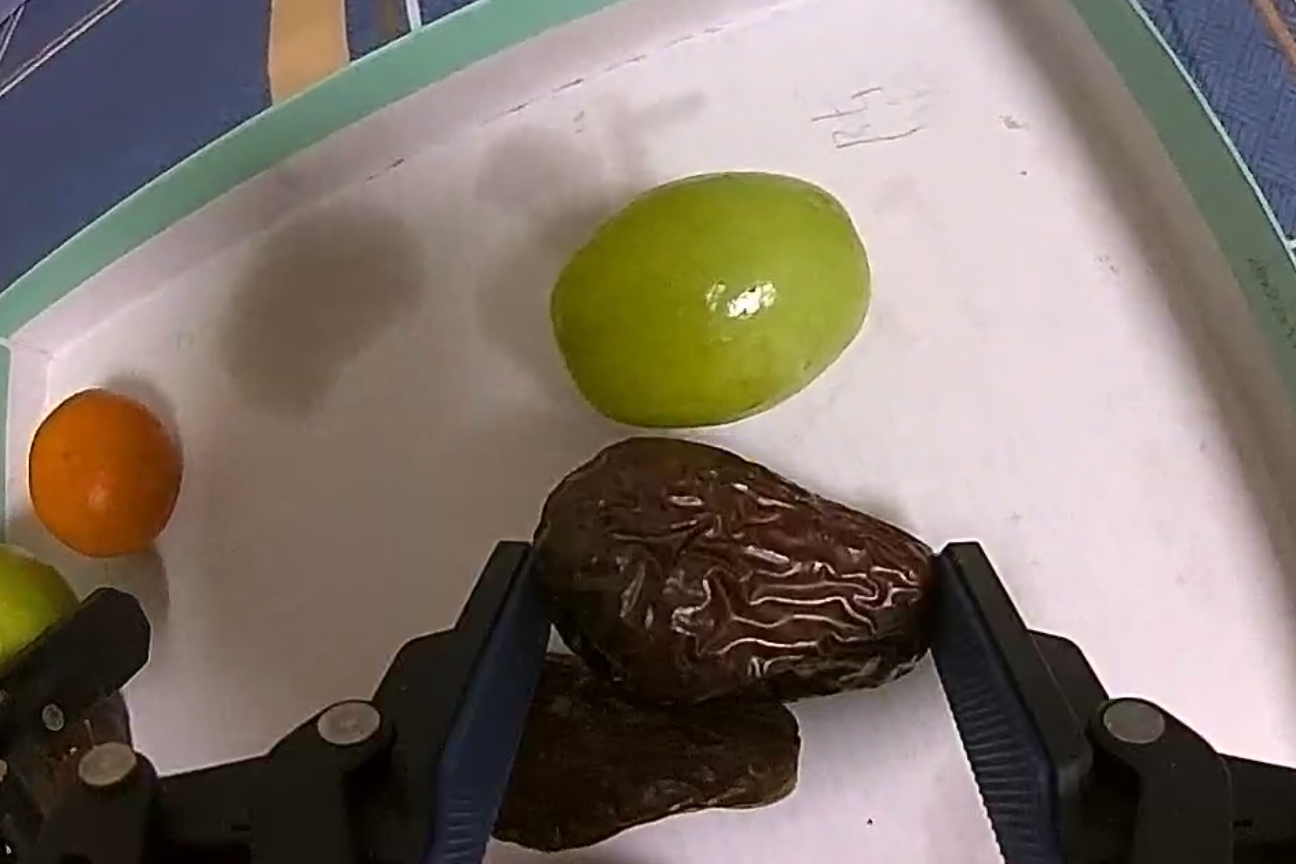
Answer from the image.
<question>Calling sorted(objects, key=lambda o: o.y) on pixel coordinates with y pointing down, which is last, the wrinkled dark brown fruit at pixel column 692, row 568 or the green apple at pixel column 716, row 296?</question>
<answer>The wrinkled dark brown fruit.</answer>
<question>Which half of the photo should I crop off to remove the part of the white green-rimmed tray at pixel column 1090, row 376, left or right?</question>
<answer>Right.</answer>
